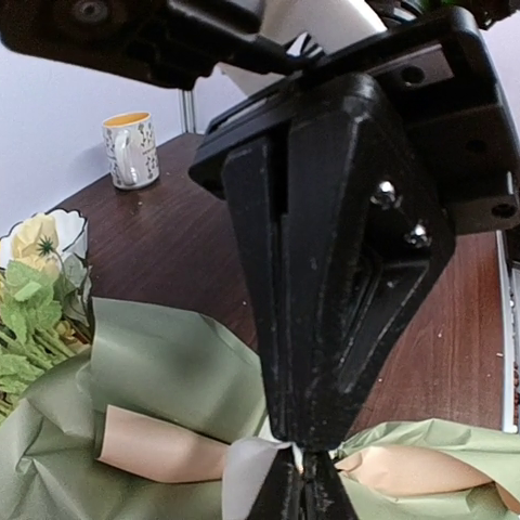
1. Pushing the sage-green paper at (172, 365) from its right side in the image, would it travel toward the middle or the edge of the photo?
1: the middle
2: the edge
2
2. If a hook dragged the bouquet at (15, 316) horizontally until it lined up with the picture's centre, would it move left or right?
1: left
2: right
2
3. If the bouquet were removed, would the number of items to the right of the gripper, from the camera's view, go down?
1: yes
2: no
2
